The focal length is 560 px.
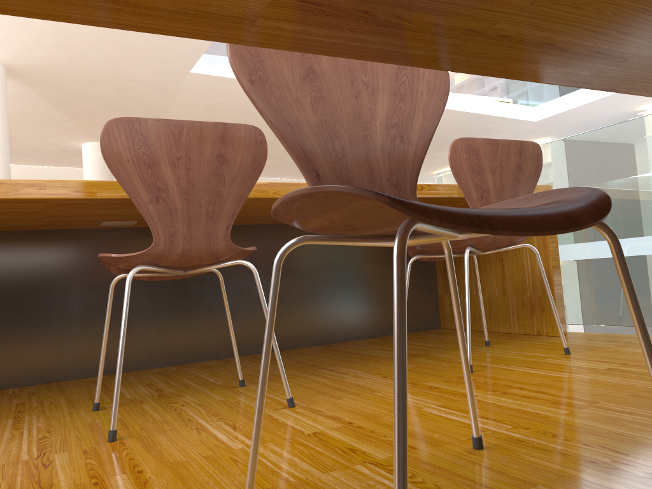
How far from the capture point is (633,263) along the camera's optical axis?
6.88 feet

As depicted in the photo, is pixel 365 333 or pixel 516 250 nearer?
pixel 516 250

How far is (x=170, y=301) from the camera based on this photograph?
226 cm

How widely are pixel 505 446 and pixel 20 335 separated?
1748 millimetres

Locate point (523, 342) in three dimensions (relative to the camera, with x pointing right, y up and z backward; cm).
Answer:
(75, -37, -216)

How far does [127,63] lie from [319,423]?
571cm

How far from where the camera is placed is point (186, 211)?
1310 millimetres

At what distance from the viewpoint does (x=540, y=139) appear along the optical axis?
31.4 ft

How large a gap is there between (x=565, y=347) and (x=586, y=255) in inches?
23.3

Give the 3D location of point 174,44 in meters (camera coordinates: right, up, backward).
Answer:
(-1.53, 2.02, -5.70)

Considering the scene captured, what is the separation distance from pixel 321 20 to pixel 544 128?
9053mm

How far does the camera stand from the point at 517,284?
7.87ft

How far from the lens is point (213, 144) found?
133 cm

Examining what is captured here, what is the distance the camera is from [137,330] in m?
2.19

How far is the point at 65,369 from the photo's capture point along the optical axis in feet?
6.77

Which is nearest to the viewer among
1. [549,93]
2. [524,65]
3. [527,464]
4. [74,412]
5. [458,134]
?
[524,65]

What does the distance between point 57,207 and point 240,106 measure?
6219 millimetres

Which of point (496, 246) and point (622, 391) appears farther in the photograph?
point (496, 246)

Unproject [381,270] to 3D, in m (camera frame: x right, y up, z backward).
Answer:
(0.27, -0.13, -2.73)

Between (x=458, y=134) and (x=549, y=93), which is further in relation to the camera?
(x=458, y=134)

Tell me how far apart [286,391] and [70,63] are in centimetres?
560

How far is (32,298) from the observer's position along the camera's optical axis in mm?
2037

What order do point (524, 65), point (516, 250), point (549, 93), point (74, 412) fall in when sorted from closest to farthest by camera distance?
point (524, 65), point (74, 412), point (516, 250), point (549, 93)
